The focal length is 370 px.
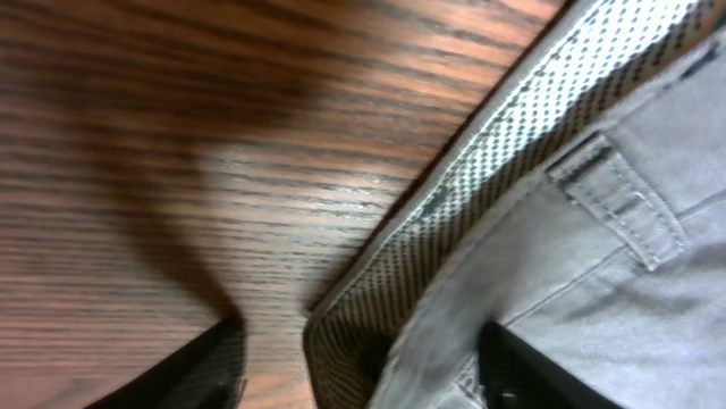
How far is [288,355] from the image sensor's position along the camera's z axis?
0.11m

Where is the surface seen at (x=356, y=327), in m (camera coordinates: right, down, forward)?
(-0.002, 0.031, 0.093)

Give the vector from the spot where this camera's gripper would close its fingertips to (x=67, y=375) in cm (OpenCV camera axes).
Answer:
(-8.1, 1.3, 0.6)

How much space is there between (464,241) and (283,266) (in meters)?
0.04

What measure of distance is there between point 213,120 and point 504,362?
7.5 cm

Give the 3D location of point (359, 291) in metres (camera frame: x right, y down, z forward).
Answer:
(-0.001, 0.021, 0.089)

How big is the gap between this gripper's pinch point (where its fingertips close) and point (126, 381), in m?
0.07

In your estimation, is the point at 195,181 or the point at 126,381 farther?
the point at 126,381

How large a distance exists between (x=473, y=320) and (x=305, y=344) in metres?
0.04

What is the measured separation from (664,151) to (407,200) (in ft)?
0.16

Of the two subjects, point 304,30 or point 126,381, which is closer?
point 304,30

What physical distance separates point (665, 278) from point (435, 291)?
0.199ft

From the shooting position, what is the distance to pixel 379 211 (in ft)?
0.26

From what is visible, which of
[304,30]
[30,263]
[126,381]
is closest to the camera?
[304,30]

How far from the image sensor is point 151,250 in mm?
78

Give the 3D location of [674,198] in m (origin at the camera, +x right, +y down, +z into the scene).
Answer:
(0.062, -0.001, 0.073)

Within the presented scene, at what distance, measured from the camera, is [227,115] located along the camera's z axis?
0.06 meters

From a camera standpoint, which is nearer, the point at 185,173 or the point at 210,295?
the point at 185,173

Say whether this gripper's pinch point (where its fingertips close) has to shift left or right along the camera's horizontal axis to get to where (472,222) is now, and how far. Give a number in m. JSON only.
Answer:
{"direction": "right", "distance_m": 0.023}

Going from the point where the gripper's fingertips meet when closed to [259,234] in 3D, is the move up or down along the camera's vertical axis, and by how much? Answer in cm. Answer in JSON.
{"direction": "up", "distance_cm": 2.7}

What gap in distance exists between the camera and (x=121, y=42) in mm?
53

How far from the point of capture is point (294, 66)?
2.29 inches

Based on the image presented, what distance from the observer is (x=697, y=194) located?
7.3 centimetres

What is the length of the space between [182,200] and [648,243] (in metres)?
0.10

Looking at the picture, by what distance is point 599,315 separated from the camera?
3.69 inches

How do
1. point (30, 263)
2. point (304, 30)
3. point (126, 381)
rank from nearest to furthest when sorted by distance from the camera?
1. point (304, 30)
2. point (30, 263)
3. point (126, 381)

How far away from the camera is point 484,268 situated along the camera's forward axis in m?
0.07
